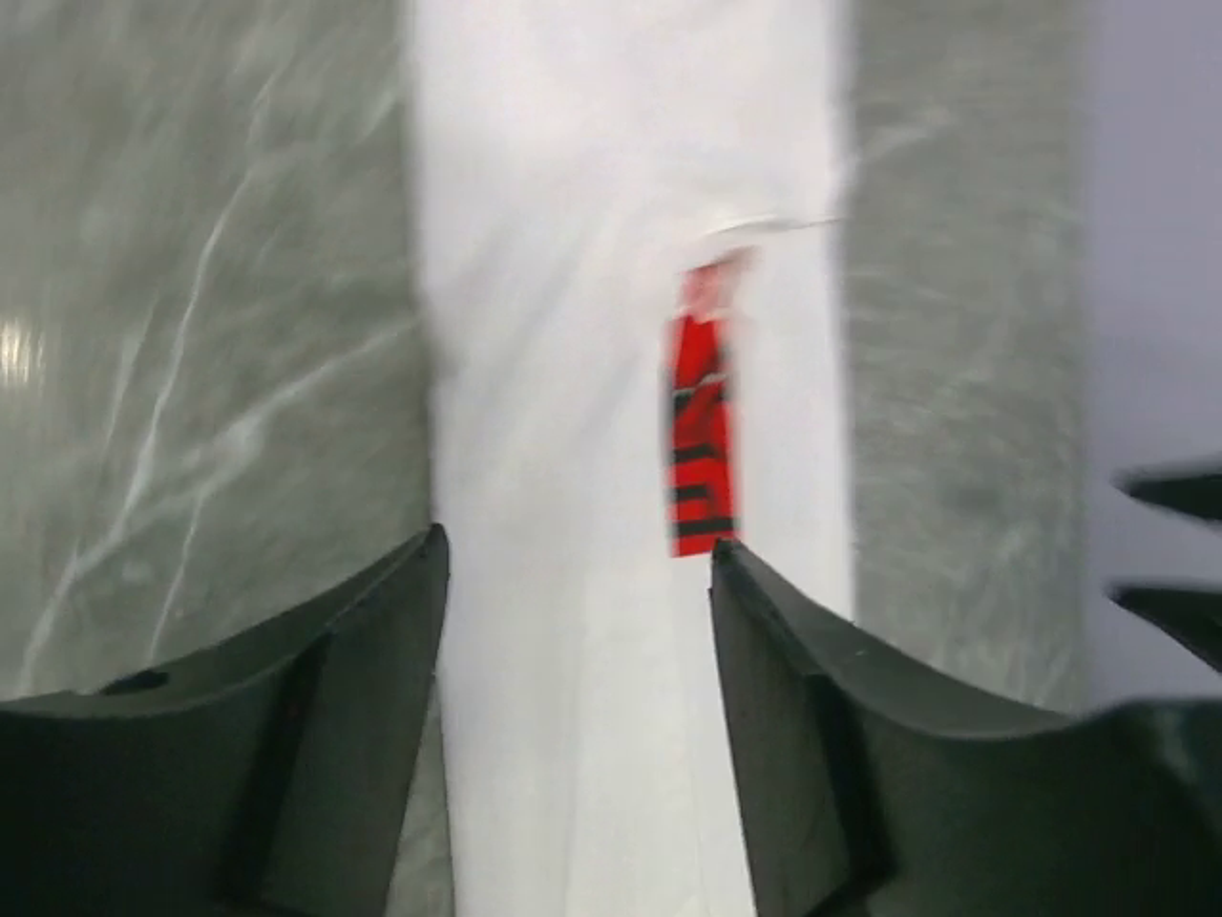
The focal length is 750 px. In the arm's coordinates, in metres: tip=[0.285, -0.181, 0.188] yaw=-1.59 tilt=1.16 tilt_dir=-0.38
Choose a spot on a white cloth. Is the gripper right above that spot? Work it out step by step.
White cloth: pixel (608, 144)
Where the gripper would land: (325, 559)
Error right in the image ≈ 0.109 m
Error up in the image ≈ 0.195 m
Image right, in the arm's axes = (cos(yaw), sin(yaw)) = (cos(-1.59), sin(-1.59)) = (-0.019, -1.000)
Image up, in the arm's axes = (-sin(yaw), cos(yaw)) = (1.000, -0.019)
Move = error right × image right + error up × image up = 0.109 × (-0.019, -1.000) + 0.195 × (1.000, -0.019) = (0.193, -0.113) m
Goal = tip + move = (0.285, -0.181) + (0.193, -0.113) = (0.478, -0.294) m
Distance to move = √(0.193² + (-0.113)²) = 0.224 m
Lined up (within 0.02 m)? 0.224 ≥ 0.02, so no
